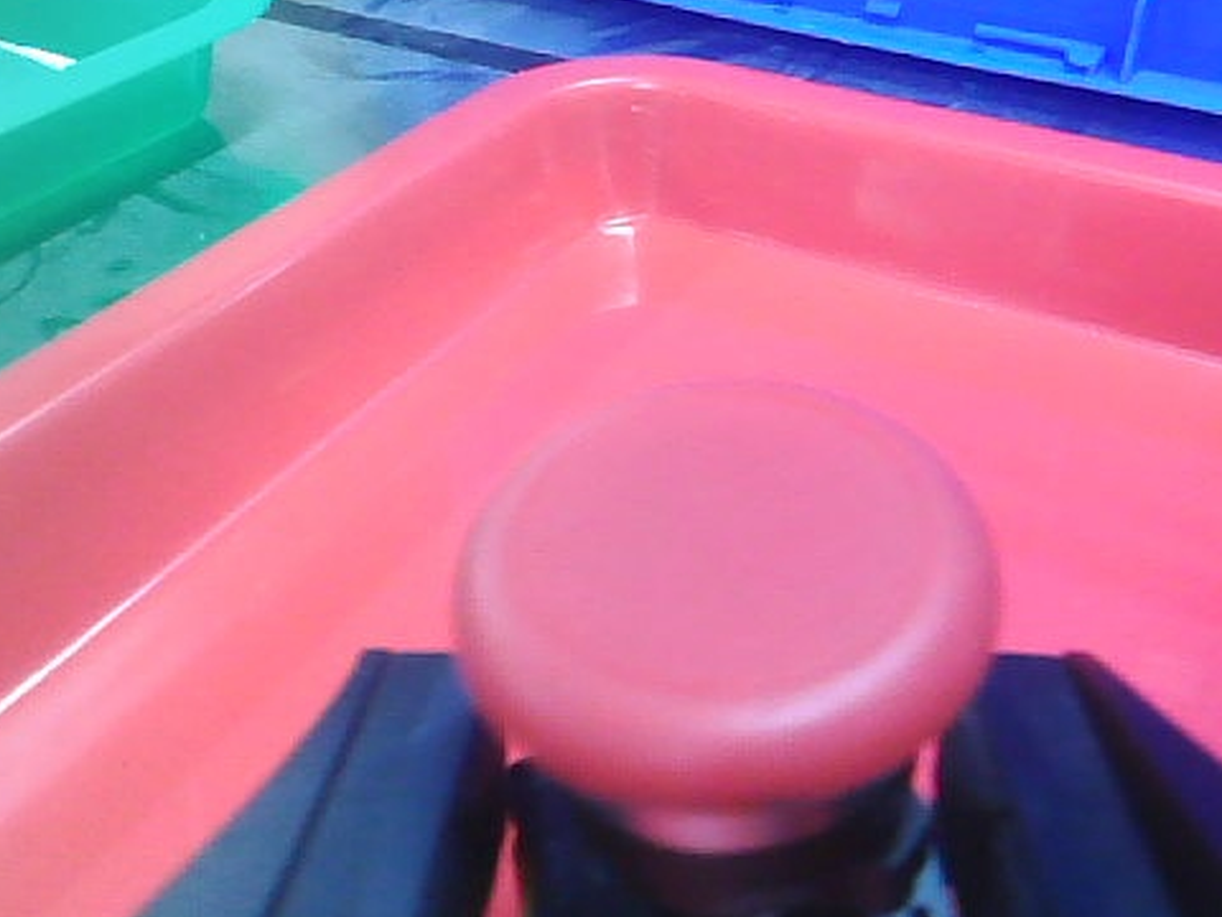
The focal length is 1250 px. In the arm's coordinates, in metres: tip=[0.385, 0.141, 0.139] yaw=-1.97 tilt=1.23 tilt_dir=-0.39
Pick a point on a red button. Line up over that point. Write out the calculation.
Red button: pixel (729, 602)
Where the gripper would land: (727, 726)
Error right in the picture: about 0.000 m
Error up in the picture: about -0.015 m (measured parallel to the ground, though from here the point appears above the landing spot)
Picture right, in the arm's axes = (cos(yaw), sin(yaw)) = (cos(-1.97), sin(-1.97)) = (-0.389, -0.921)
Picture up, in the arm's axes = (-sin(yaw), cos(yaw)) = (0.921, -0.389)
Move = error right * picture right + error up * picture up = 0.000 * (-0.389, -0.921) + (-0.015) * (0.921, -0.389) = (-0.014, 0.006) m
New position = tip + move = (0.385, 0.141) + (-0.014, 0.006) = (0.371, 0.147) m
Length of the move = sqrt((-0.014)^2 + 0.006^2) = 0.015 m
Already lined up (within 0.02 m)? 0.015 < 0.02, so yes
